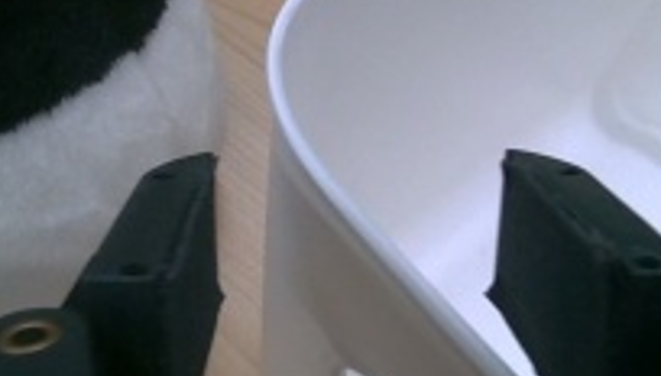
The depth of the surface at column 140, row 89 is 0.204 m.
The surface at column 170, row 1 and the surface at column 452, row 283 differ in depth, and the closer of them is the surface at column 170, row 1.
The camera's distance to the surface at column 131, row 89 comes out to 0.202 m.
When the surface at column 296, row 205 and the surface at column 264, row 166 are compared by distance to the camera, the closer is the surface at column 296, row 205.
Along the camera's viewing axis, the surface at column 568, row 290 is 0.081 m out.
